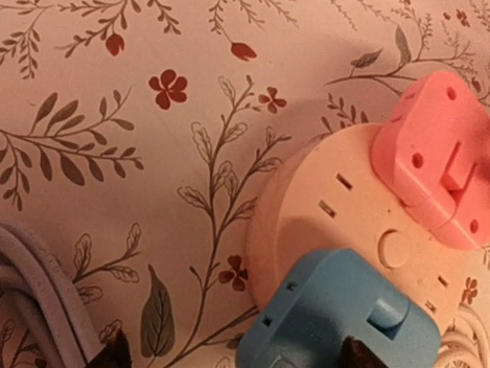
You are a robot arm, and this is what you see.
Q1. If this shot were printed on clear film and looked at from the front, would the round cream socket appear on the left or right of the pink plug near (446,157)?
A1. left

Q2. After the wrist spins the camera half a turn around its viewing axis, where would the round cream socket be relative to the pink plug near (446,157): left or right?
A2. right

